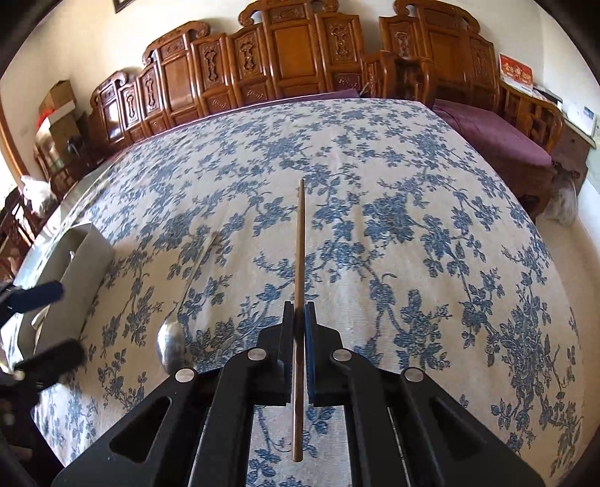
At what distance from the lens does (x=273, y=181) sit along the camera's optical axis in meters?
0.266

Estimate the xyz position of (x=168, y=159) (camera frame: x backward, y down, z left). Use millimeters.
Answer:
(-407, -199, 277)

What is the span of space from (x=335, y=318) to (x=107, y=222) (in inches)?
16.10

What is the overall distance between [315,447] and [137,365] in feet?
0.499

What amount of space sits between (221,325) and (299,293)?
0.072 m

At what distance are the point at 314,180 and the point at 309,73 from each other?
1.043m

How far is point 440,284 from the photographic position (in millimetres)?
149

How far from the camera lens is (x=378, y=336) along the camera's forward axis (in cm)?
13.6

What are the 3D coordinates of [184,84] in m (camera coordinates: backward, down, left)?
(-0.971, -0.996, 0.677)

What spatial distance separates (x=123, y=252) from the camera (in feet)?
0.777

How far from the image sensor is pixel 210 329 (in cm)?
15.6

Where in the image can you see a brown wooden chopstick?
(299, 244)

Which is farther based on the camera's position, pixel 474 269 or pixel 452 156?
pixel 452 156

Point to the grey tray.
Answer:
(81,255)

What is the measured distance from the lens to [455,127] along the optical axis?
1.713ft

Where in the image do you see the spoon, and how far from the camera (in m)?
(173,341), 0.146 m

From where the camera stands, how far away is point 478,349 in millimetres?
111

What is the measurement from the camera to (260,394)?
0.214ft

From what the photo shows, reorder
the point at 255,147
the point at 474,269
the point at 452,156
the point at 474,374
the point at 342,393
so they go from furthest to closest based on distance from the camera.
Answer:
1. the point at 255,147
2. the point at 452,156
3. the point at 474,269
4. the point at 474,374
5. the point at 342,393

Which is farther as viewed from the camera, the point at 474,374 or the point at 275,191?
the point at 275,191
